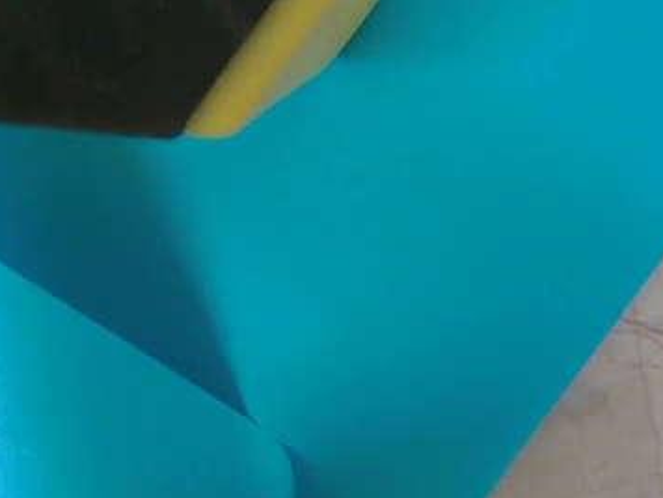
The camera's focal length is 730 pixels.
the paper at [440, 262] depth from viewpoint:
0.089 m
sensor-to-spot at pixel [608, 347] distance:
0.088 m
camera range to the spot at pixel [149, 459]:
0.091 m
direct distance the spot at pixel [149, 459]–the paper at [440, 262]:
0.044 m
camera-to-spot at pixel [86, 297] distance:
0.091 m
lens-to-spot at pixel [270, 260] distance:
0.091 m
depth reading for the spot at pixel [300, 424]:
0.091 m
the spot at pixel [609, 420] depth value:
0.089 m
